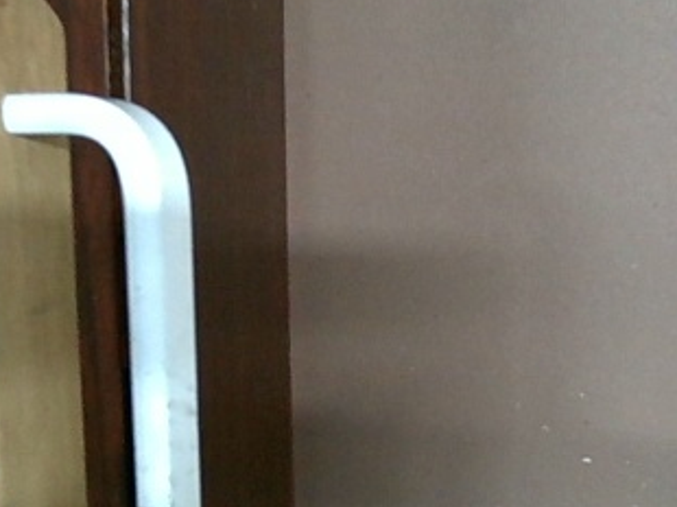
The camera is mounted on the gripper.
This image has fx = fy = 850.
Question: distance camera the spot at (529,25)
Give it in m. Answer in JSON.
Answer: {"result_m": 0.276}

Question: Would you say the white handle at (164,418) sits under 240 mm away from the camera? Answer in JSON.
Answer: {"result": true}

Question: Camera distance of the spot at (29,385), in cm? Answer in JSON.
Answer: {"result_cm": 16.6}

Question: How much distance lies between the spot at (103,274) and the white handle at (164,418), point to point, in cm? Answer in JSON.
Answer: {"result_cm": 4.4}

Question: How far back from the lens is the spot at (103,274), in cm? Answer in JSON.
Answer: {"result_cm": 18.7}

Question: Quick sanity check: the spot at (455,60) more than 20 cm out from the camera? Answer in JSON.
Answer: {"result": true}

